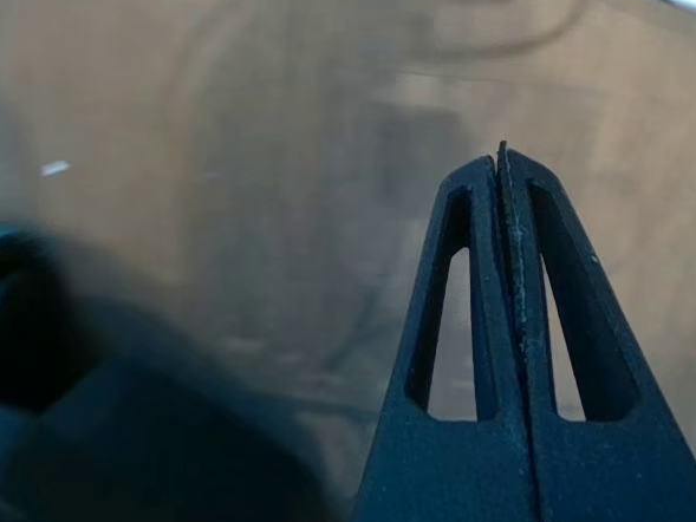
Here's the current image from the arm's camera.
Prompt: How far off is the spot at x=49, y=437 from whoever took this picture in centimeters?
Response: about 37.9 centimetres

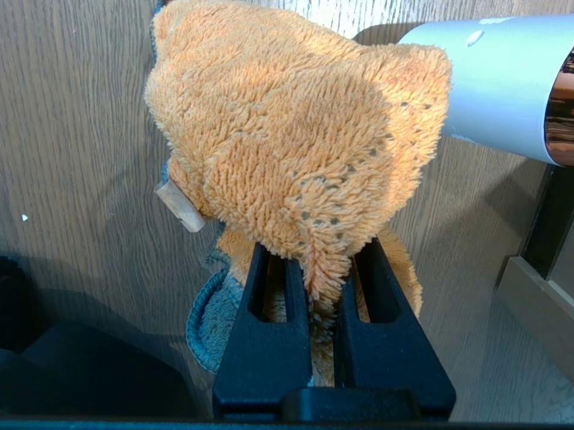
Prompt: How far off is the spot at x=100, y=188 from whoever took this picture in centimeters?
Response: about 41.9 centimetres

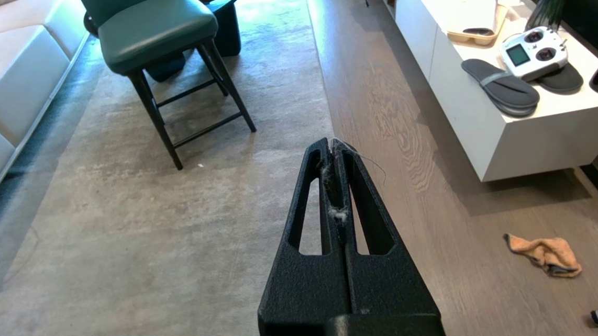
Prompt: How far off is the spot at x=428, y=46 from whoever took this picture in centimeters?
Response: about 150.0 centimetres

